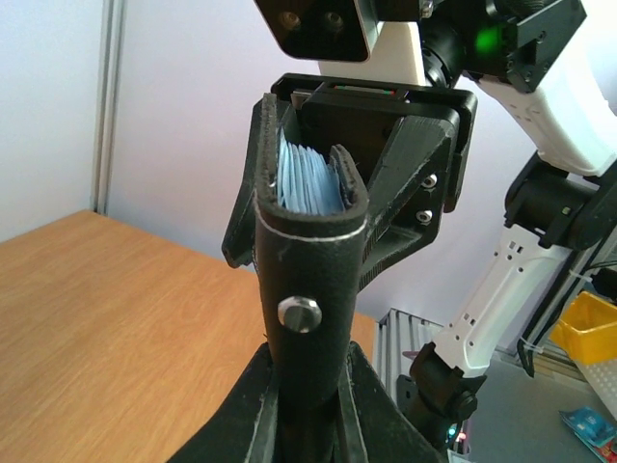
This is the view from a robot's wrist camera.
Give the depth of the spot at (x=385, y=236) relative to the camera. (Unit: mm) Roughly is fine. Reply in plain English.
That's 173 mm.
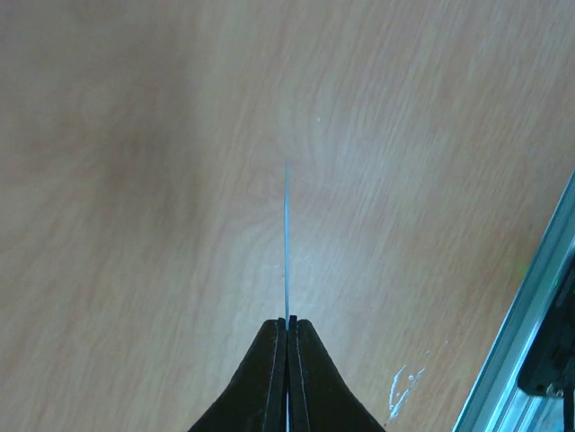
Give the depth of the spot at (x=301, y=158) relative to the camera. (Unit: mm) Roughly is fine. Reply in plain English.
That's 192 mm.
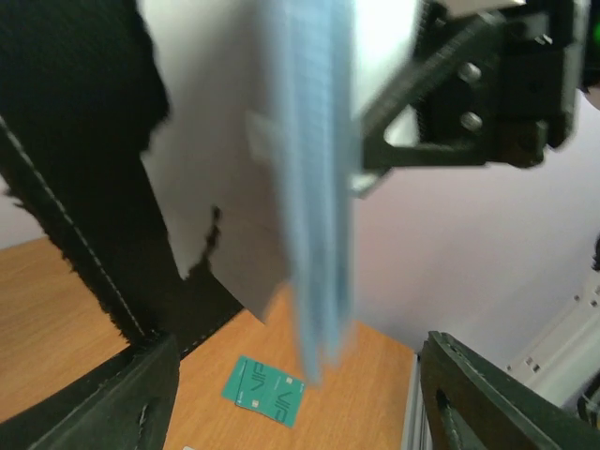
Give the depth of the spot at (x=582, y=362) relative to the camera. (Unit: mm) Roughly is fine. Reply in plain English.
That's 370 mm.
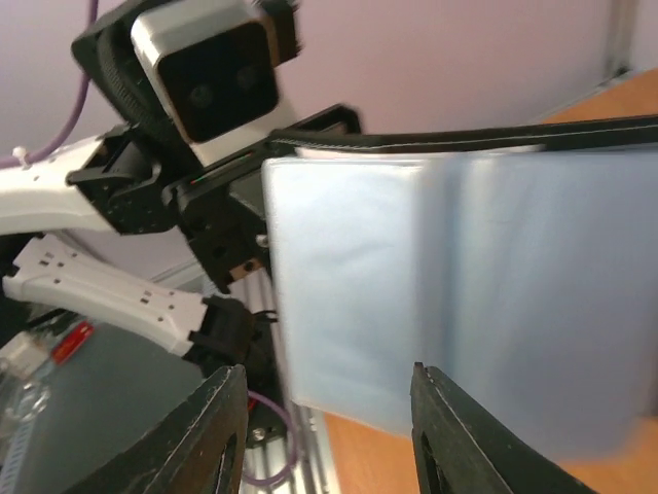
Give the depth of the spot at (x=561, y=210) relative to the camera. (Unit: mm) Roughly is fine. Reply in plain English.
That's 98 mm.
